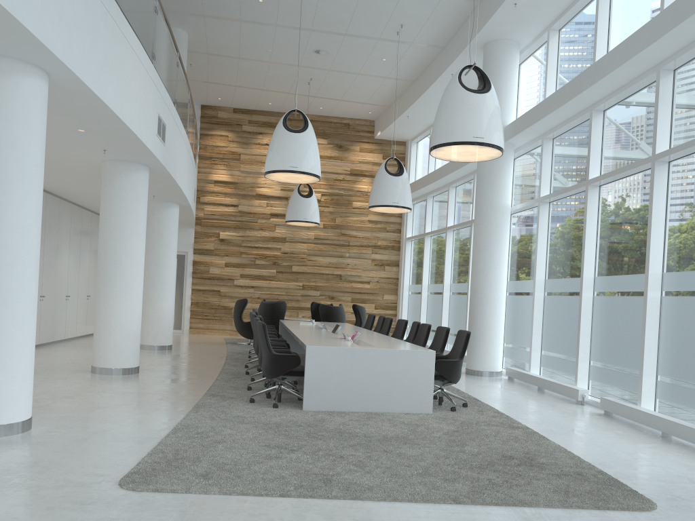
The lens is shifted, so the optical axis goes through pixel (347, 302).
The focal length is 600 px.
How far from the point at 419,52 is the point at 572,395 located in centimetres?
831

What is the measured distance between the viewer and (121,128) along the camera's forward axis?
272 inches

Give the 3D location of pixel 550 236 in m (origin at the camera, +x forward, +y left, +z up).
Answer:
(10.20, -3.44, 1.11)

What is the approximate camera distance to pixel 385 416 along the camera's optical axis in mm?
6645

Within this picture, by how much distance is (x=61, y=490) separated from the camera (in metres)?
3.76

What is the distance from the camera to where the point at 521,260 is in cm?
1129

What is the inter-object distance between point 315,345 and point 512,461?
2.62 metres

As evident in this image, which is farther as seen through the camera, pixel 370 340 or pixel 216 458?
pixel 370 340

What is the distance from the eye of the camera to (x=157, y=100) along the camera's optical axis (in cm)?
816

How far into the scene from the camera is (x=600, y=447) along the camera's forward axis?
5755 millimetres

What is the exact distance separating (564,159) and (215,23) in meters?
7.41

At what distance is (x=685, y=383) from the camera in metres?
6.63

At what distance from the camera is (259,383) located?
28.1ft

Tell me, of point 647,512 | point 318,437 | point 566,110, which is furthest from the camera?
point 566,110

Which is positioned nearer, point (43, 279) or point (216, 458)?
point (216, 458)

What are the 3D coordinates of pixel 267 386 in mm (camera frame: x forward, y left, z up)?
(7671, 1016, -1073)

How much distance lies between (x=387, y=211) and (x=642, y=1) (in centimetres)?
570

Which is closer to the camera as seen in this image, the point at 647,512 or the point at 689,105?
the point at 647,512

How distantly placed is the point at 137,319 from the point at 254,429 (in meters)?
4.06

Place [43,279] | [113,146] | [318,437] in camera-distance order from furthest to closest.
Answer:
[43,279] > [113,146] > [318,437]

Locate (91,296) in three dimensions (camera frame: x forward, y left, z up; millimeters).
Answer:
(14980, 6377, 151)

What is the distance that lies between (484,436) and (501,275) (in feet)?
18.4

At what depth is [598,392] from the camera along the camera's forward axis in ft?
27.7
